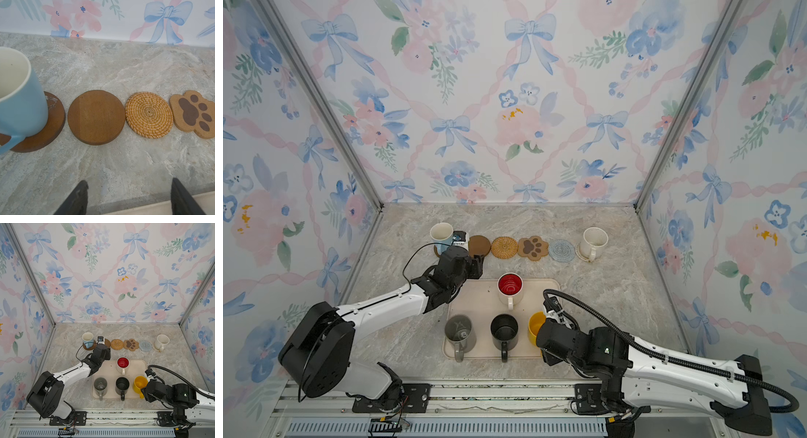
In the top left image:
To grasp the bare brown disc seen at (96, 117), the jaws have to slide left.
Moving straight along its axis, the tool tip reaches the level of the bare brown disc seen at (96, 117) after 16.2 centimeters.
